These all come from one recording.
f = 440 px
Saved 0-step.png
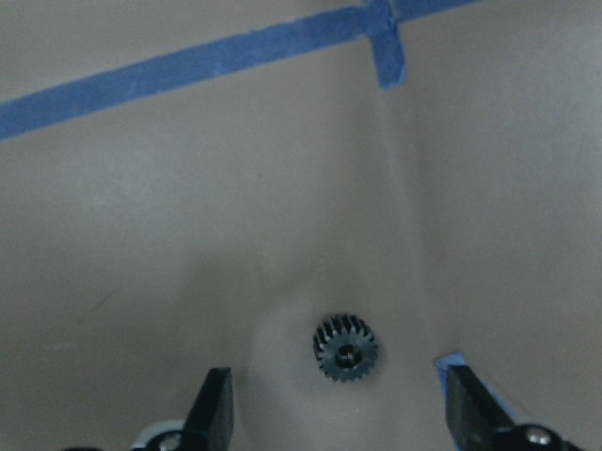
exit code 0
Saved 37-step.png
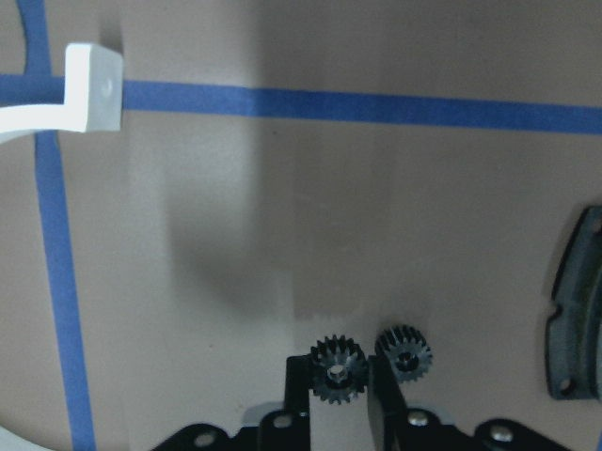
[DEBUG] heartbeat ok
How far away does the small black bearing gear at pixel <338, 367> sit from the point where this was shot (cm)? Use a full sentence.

Looking through the camera, the small black bearing gear at pixel <338, 367> is about 16.9 cm away.

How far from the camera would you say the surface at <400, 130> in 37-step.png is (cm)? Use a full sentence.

Along the camera's viewing axis, the surface at <400, 130> in 37-step.png is 15.9 cm out.

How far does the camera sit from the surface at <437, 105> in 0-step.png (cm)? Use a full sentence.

The camera depth at the surface at <437, 105> in 0-step.png is 14.5 cm.

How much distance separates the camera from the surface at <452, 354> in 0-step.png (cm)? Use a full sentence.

As far as I can tell, the surface at <452, 354> in 0-step.png is 17.0 cm from the camera.

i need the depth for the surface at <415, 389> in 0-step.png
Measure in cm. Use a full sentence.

The camera is separated from the surface at <415, 389> in 0-step.png by 17.2 cm.

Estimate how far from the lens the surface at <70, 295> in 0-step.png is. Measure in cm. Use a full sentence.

The distance between the lens and the surface at <70, 295> in 0-step.png is 14.6 cm.

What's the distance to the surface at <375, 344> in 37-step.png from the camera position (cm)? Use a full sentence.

The camera depth at the surface at <375, 344> in 37-step.png is 18.4 cm.

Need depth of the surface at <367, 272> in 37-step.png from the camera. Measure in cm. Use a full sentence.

In camera coordinates, the surface at <367, 272> in 37-step.png has a depth of 17.5 cm.

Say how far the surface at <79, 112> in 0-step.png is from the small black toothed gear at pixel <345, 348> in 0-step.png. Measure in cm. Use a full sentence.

The surface at <79, 112> in 0-step.png and the small black toothed gear at pixel <345, 348> in 0-step.png are 11.8 cm apart.

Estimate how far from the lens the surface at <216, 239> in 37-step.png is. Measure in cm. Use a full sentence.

Measured from the camera, the surface at <216, 239> in 37-step.png is 16.8 cm away.

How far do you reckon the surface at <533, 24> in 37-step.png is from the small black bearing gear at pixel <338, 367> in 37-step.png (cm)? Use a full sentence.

The straight-line distance between the surface at <533, 24> in 37-step.png and the small black bearing gear at pixel <338, 367> in 37-step.png is 14.2 cm.

